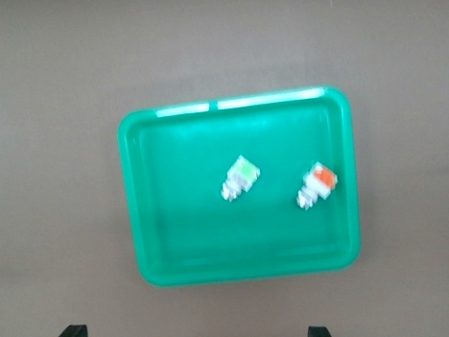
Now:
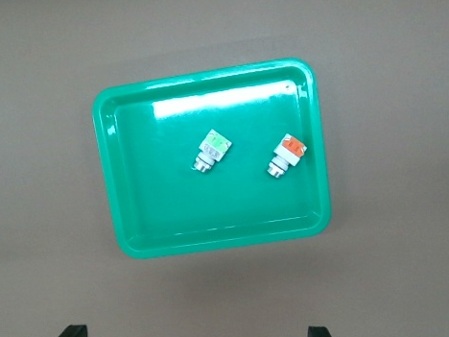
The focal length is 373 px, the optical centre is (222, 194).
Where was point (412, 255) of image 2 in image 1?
[441, 291]
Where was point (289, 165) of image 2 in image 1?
[319, 196]
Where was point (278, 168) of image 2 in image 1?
[307, 198]
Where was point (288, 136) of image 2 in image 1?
[319, 165]
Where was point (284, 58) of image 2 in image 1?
[318, 85]
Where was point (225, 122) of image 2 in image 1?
[254, 149]
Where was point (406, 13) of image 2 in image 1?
[446, 44]
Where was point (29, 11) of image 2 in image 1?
[55, 28]
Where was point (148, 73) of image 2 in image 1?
[176, 96]
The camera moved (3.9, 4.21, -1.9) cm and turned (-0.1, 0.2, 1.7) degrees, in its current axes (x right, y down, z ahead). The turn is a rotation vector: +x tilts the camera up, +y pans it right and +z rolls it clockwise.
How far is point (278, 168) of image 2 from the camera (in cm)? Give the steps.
Match in image 1: (307, 198)
Lens distortion: small
Without the rotation = (307, 198) rotated by (0.1, -0.2, -1.7) degrees = (306, 195)
Parallax in x = 306 - 278 = 28 px
Pixels from centre = 306 - 222 = 84 px
Depth = (focal length * move right - pixels from centre * move ahead) / parallax = (373 * 3.9 - 84 * (-1.9)) / 28 = (1454.7 - (-159.6)) / 28 = 1614.3 / 28 = 57.7 cm
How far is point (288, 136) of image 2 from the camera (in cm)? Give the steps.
Match in image 1: (319, 165)
Lens distortion: small
Without the rotation = (319, 165) rotated by (0.1, -0.2, -1.7) degrees = (317, 162)
Parallax in x = 317 - 288 = 29 px
Pixels from centre = 317 - 222 = 95 px
Depth = (focal length * move right - pixels from centre * move ahead) / parallax = (373 * 3.9 - 95 * (-1.9)) / 29 = (1454.7 - (-180.5)) / 29 = 1635.2 / 29 = 56.4 cm
